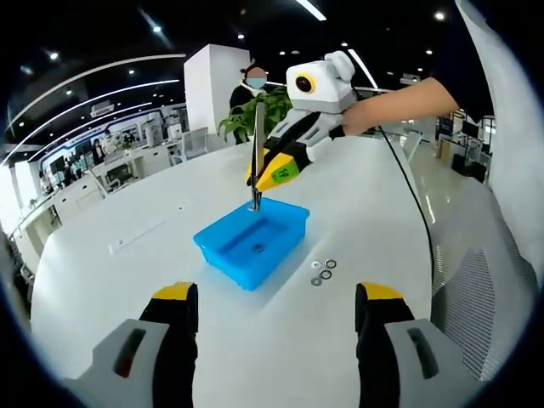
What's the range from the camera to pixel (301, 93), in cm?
~18.9 centimetres
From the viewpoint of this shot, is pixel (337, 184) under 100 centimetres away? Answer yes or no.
Yes
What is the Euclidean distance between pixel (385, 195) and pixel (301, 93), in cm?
~40.1 centimetres
